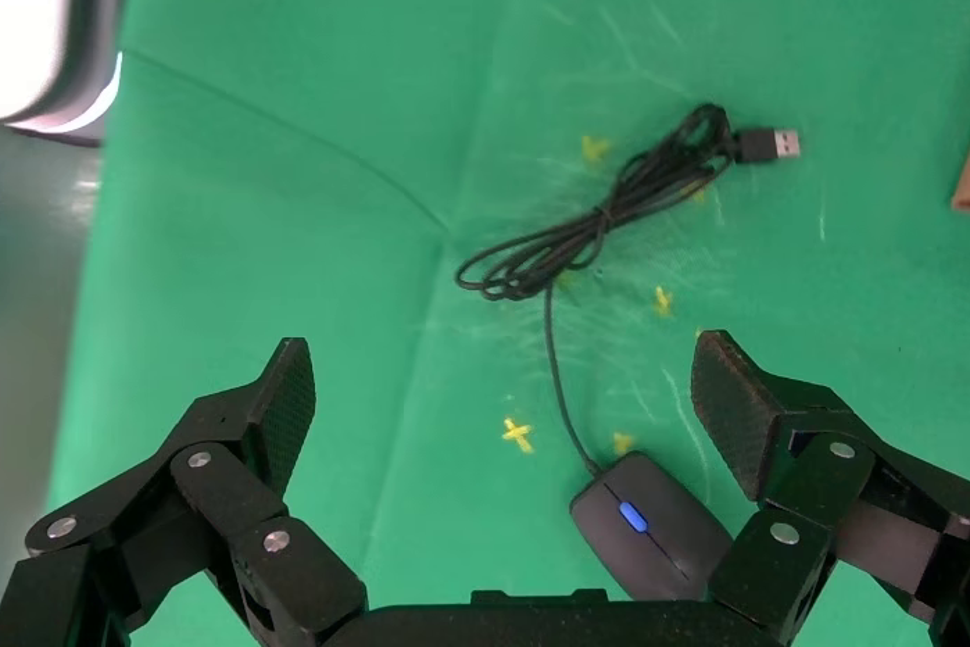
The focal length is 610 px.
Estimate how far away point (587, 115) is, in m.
0.281
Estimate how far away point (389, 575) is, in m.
0.321
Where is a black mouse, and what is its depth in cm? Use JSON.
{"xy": [652, 532], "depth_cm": 31.0}
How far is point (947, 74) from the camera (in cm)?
29.8
